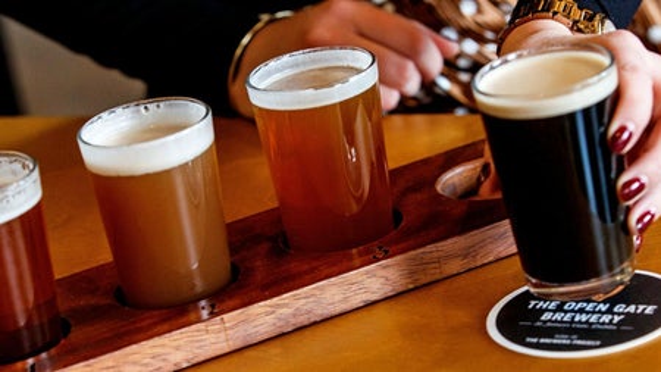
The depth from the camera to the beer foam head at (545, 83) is 68.8 centimeters.
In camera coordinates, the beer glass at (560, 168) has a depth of 67.6 centimeters.
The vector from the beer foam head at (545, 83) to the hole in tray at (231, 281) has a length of 16.8 centimeters.
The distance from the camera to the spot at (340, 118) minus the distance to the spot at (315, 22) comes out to -24.8 centimeters.
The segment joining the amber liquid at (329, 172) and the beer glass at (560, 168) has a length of 12.0 centimeters.
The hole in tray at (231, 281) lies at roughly 76.3 centimeters from the camera.
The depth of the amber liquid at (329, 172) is 75.8 centimeters.
